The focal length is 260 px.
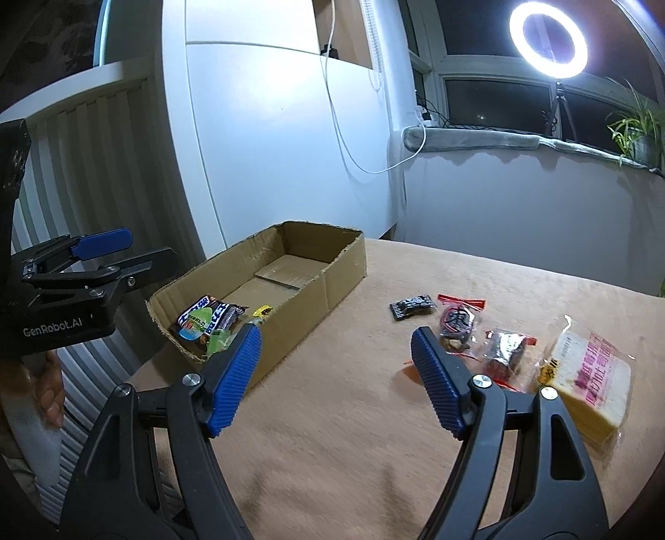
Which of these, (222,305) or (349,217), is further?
(349,217)

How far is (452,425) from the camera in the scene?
6.2cm

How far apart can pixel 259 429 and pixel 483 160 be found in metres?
0.788

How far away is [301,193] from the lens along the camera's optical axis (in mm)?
479

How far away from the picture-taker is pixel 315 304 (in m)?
0.268

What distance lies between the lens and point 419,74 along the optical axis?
106.2cm

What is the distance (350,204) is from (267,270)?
0.314 m

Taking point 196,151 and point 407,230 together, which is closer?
point 196,151

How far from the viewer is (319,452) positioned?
15.2 centimetres

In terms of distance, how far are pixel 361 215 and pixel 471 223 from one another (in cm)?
35.7

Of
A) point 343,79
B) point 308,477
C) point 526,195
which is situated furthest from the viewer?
point 526,195

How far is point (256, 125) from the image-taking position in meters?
0.358

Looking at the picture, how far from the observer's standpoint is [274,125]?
1.278ft

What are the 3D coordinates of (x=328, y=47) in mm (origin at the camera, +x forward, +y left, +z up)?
(623, 16, 710)

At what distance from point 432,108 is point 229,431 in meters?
1.567

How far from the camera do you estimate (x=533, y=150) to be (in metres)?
0.502

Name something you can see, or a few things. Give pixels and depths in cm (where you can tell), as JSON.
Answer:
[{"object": "white cabinet", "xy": [270, 145], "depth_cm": 39.3}, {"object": "small black packet", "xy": [412, 307], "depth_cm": 27.7}, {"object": "tan table", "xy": [353, 436], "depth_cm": 16.2}, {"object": "bread packet", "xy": [594, 369]}, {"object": "box", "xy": [332, 287], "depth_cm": 29.0}]

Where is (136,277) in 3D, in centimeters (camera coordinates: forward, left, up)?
(11.0, 10.8, -0.8)
